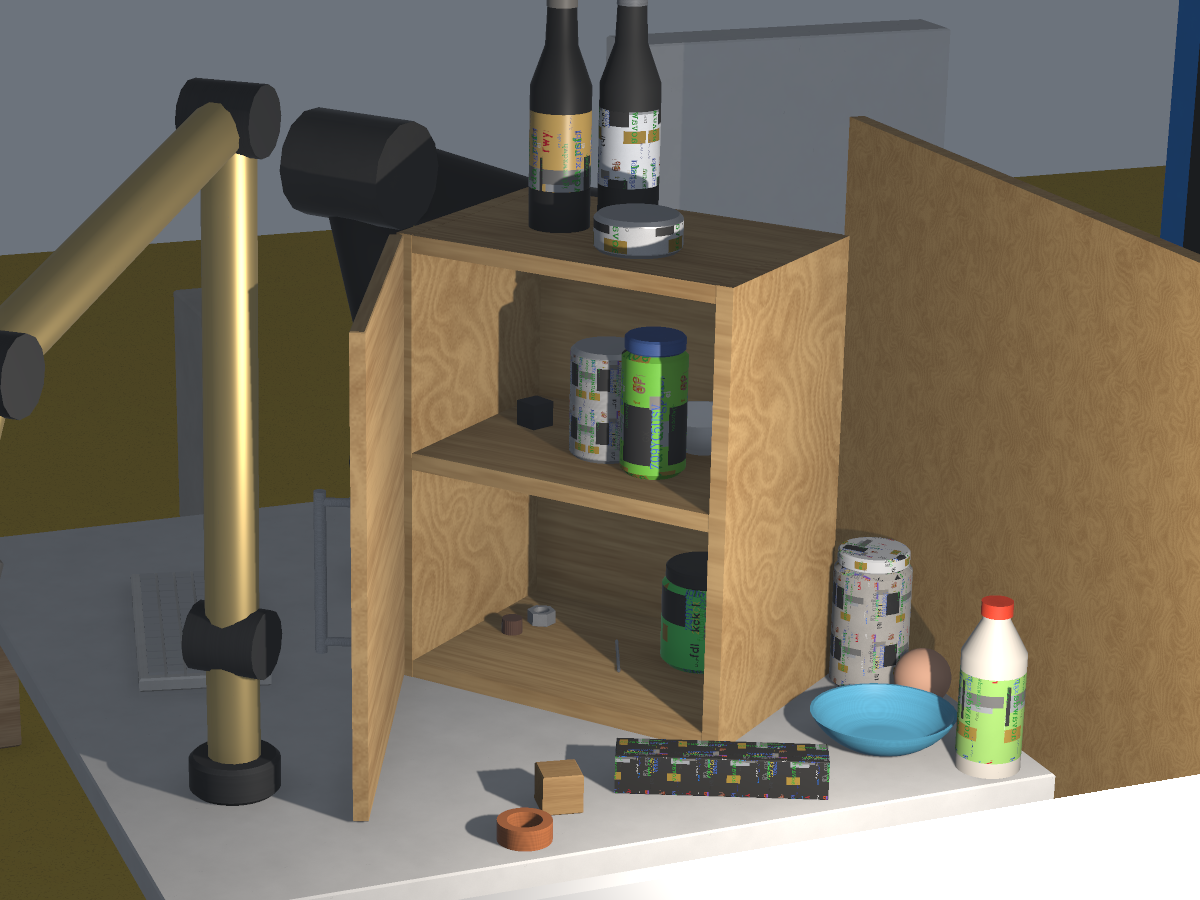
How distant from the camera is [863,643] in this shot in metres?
2.865

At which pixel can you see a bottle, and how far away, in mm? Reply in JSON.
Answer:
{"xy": [991, 695], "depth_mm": 2674}

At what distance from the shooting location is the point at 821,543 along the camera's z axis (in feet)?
9.404

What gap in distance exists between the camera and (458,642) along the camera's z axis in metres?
2.953

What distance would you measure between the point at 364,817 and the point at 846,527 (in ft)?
4.049

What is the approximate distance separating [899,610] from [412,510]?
490mm

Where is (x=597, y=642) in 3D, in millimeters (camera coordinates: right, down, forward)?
(-3, 197, 2960)

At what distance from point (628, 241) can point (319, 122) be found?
16.11 inches

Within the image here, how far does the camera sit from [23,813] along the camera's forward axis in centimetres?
402.5

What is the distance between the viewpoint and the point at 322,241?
717.5 centimetres

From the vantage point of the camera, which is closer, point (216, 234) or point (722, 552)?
point (216, 234)

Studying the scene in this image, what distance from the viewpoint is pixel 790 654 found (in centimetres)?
284.8

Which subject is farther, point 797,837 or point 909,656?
point 909,656

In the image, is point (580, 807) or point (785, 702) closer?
point (580, 807)

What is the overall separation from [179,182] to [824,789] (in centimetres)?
81.4

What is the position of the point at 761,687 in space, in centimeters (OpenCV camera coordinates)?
(15.6, 23.0, 280.2)

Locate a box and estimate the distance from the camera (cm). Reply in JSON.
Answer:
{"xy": [722, 768], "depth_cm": 264.2}

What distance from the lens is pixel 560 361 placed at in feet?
9.865

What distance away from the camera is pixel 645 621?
3.019 m
